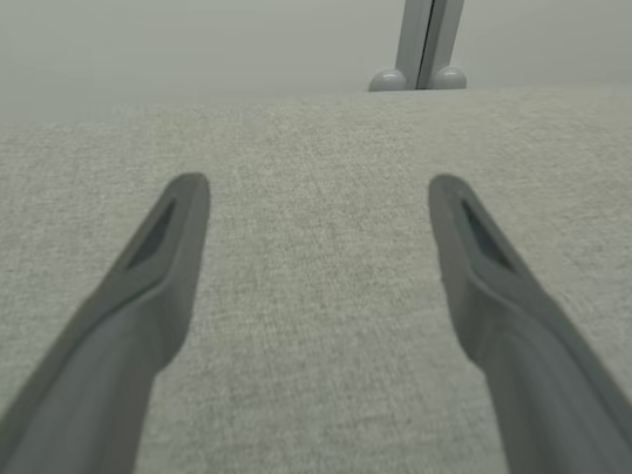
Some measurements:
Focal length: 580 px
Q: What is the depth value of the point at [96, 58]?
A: 51.9 cm
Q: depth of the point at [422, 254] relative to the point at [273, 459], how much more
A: 5.2 cm
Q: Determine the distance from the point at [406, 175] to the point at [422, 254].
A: 4.7 cm
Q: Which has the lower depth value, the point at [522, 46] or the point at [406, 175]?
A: the point at [406, 175]
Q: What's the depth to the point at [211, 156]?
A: 23.0 cm
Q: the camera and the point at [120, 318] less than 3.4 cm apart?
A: nope
